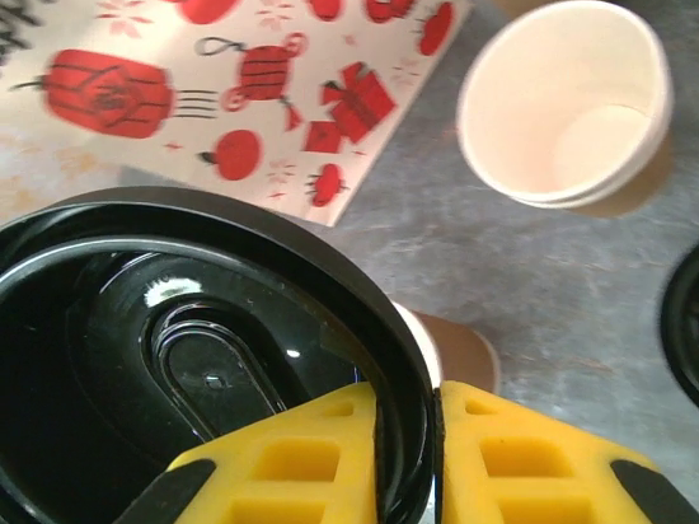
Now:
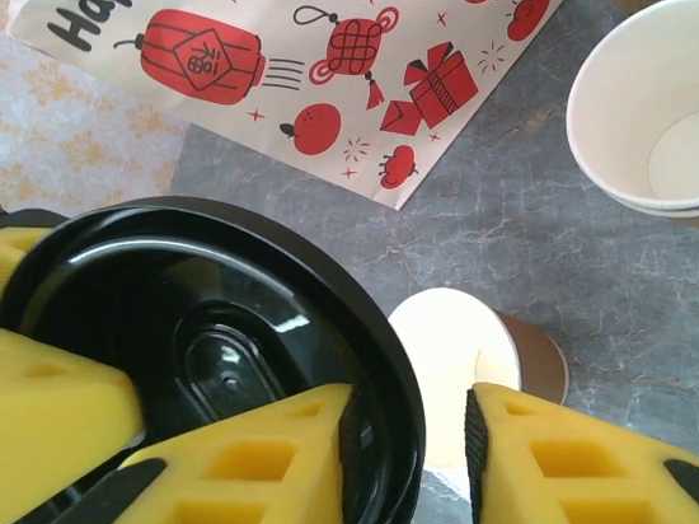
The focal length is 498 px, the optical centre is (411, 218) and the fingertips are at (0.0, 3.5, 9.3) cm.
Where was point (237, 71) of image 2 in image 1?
[147, 105]
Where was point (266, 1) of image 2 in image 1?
[169, 36]
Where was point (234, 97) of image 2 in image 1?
[147, 130]
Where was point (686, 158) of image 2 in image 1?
[581, 153]
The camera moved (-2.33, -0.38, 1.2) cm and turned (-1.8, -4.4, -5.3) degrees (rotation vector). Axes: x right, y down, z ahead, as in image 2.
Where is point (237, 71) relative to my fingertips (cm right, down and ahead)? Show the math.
Match in image 1: (147, 105)
Lens distortion: small
Corrected for the turn = (147, 105) rotated by (1.8, 4.4, 5.3) degrees = (204, 71)
Shift in x = 204 - 237 = -33 px
Pixels from centre = 204 - 411 = -207 px
Depth = (focal length * move right - pixels from centre * move ahead) / shift = (498 * (-2.33) - (-207) * 1.2) / (-33) = (-1160.34 - (-248.4)) / (-33) = -911.94 / (-33) = 27.6 cm
Right of the camera = (x - centre x) * depth / focal length = (237 - 411) * 27.6 / 498 = -9.6 cm
Down from the camera = (y - centre y) * depth / focal length = (71 - 218) * 27.6 / 498 = -8.1 cm
From the fingertips = (right, down, depth) - fingertips = (-9.6, -8.1, 27.6) - (0.0, 3.5, 9.3) = (-9.6, -11.6, 18.3) cm
If I closed now, would that point be between the fingertips? no
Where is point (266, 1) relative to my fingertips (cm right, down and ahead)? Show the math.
Match in image 1: (169, 36)
Lens distortion: small
Corrected for the turn = (169, 36) rotated by (1.8, 4.4, 5.3) degrees = (230, 5)
Shift in x = 230 - 266 = -36 px
Pixels from centre = 230 - 411 = -181 px
Depth = (focal length * move right - pixels from centre * move ahead) / shift = (498 * (-2.33) - (-181) * 1.2) / (-36) = (-1160.34 - (-217.2)) / (-36) = -943.14 / (-36) = 26.2 cm
Right of the camera = (x - centre x) * depth / focal length = (266 - 411) * 26.2 / 498 = -7.6 cm
Down from the camera = (y - centre y) * depth / focal length = (1 - 218) * 26.2 / 498 = -11.4 cm
From the fingertips = (right, down, depth) - fingertips = (-7.6, -11.4, 26.2) - (0.0, 3.5, 9.3) = (-7.6, -14.9, 16.9) cm
If I closed now, would that point be between the fingertips? no
